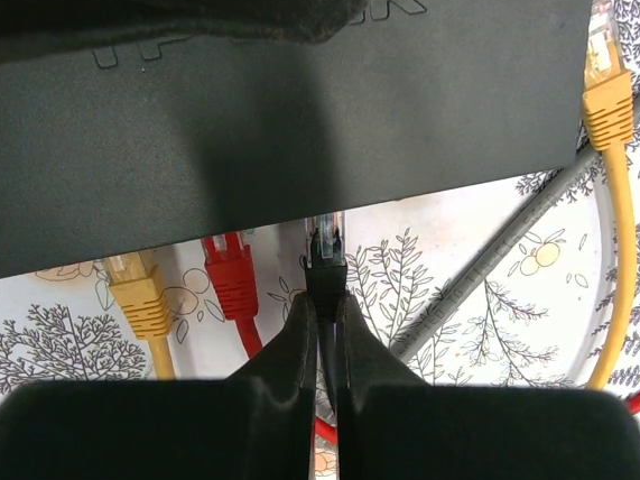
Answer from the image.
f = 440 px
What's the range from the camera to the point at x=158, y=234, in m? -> About 0.114 m
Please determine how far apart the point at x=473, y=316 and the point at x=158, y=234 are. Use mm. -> About 121 mm
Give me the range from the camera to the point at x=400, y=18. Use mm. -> About 98 mm
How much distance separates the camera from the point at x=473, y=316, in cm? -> About 17.1 cm
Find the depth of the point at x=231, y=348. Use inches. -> About 6.5 in
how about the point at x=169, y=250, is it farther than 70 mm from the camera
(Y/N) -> Y
